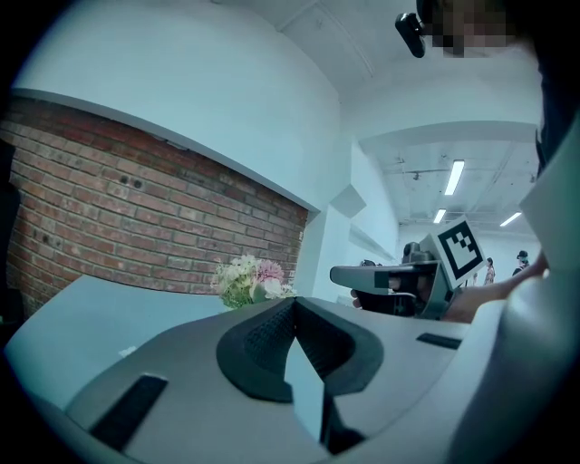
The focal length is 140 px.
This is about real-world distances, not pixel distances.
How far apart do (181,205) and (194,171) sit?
0.174 meters

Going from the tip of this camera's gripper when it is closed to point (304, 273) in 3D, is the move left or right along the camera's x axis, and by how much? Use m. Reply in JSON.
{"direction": "right", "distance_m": 0.088}

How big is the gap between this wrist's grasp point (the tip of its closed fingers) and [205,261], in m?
0.679

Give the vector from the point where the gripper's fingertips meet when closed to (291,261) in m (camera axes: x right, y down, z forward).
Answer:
(-0.013, 0.184, 0.912)

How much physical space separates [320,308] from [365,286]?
8.6 centimetres

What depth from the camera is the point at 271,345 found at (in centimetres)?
7.3

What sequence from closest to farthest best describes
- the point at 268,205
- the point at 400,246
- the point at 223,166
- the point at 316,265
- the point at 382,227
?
1. the point at 223,166
2. the point at 268,205
3. the point at 316,265
4. the point at 382,227
5. the point at 400,246

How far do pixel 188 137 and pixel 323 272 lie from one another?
43.82 inches

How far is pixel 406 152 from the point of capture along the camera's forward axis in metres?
1.843

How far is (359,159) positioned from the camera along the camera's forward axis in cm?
103.8

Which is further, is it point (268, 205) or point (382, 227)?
point (382, 227)

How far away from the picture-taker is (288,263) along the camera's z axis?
1002 mm

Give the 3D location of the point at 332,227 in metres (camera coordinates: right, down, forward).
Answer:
(0.311, -0.025, 1.040)

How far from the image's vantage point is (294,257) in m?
1.050

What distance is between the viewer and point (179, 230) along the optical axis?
529 millimetres

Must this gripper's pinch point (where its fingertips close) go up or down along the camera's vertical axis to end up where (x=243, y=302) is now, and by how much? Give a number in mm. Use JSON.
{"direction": "down", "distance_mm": 72}

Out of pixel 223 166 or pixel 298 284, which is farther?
pixel 298 284

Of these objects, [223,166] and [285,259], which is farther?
[285,259]

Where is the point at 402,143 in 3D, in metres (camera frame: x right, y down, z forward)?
(1.005, -0.788, 0.916)

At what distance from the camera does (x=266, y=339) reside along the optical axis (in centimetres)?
7.0

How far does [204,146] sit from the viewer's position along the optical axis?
46.8cm

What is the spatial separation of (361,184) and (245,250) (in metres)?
1.015

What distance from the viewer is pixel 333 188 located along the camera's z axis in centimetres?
98.8

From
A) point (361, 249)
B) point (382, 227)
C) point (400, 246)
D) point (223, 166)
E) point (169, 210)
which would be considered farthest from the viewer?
point (400, 246)

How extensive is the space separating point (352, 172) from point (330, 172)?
7.39 inches

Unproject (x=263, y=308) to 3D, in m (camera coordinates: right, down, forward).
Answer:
(-0.020, 0.055, 0.087)

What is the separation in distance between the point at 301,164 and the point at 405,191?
3.575 metres
